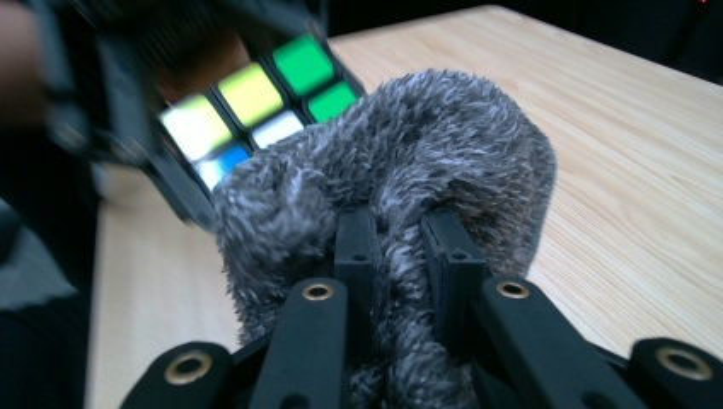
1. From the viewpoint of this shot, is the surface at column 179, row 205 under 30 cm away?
Yes.
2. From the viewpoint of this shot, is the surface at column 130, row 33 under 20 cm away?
Yes.
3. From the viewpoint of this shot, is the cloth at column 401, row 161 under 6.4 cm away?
No.
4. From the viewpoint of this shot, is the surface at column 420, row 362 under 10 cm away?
Yes.
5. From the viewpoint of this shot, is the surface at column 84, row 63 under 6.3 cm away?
No.
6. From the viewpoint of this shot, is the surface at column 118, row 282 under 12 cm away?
No.
